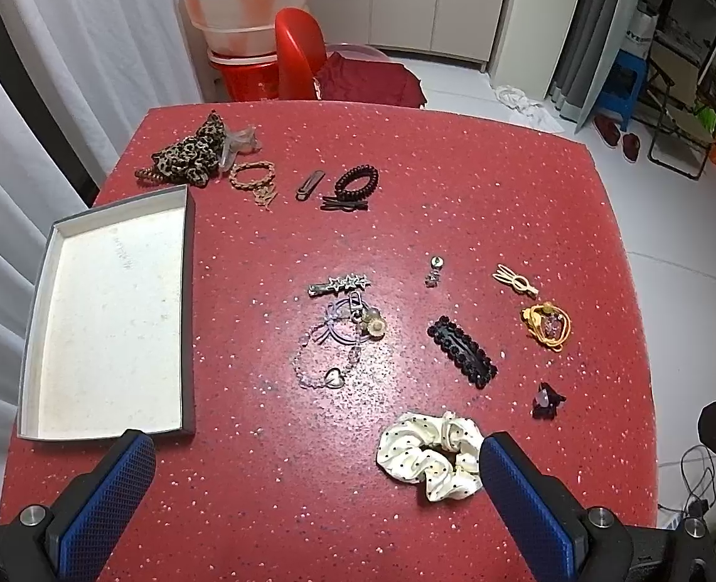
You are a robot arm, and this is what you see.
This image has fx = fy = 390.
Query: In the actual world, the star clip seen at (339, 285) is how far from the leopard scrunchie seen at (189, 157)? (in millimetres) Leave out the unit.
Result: 269
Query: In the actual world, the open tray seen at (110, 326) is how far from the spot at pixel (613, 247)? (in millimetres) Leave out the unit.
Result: 652
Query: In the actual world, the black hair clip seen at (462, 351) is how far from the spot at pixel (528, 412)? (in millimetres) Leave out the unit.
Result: 95
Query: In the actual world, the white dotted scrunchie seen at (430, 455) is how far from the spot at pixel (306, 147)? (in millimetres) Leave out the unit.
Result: 419
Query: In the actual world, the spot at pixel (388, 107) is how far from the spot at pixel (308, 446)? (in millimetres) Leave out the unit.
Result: 502
